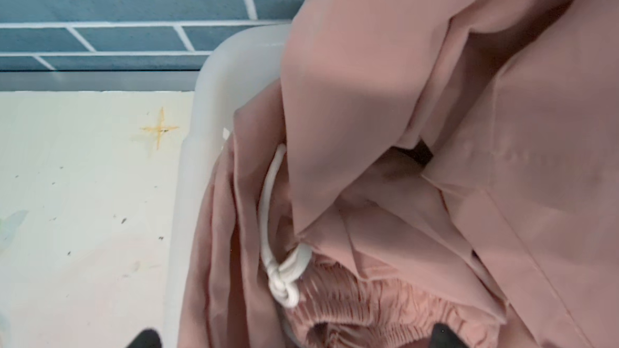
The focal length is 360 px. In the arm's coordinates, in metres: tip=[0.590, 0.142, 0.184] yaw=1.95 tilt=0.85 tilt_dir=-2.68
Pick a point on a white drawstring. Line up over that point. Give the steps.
White drawstring: at (288, 268)
Spot straight below the gripper: (306, 313)
Error right in the picture ~ -0.003 m
Error up in the picture ~ 0.022 m
Picture right, in the arm's axes = (cos(yaw), sin(yaw)) = (cos(1.95), sin(1.95)) = (-0.370, 0.929)
Picture up, in the arm's axes = (-sin(yaw), cos(yaw)) = (-0.929, -0.370)
Move = error right * picture right + error up * picture up = -0.003 * (-0.370, 0.929) + 0.022 * (-0.929, -0.370) = (-0.019, -0.011) m
Goal = tip + move = (0.590, 0.142) + (-0.019, -0.011) = (0.571, 0.131) m
Length of the move = sqrt((-0.019)**2 + (-0.011)**2) = 0.022 m
Lined up before the move (within 0.02 m)? 0.022 >= 0.02, so no
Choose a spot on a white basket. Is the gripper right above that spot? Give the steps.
White basket: at (239, 71)
Spot straight below the gripper: (306, 313)
Error right in the picture ~ -0.030 m
Error up in the picture ~ 0.116 m
Picture right, in the arm's axes = (cos(yaw), sin(yaw)) = (cos(1.95), sin(1.95)) = (-0.370, 0.929)
Picture up, in the arm's axes = (-sin(yaw), cos(yaw)) = (-0.929, -0.370)
Move = error right * picture right + error up * picture up = -0.030 * (-0.370, 0.929) + 0.116 * (-0.929, -0.370) = (-0.097, -0.071) m
Goal = tip + move = (0.590, 0.142) + (-0.097, -0.071) = (0.493, 0.071) m
Length of the move = sqrt((-0.097)**2 + (-0.071)**2) = 0.120 m
Lined up (within 0.02 m)? 0.120 >= 0.02, so no
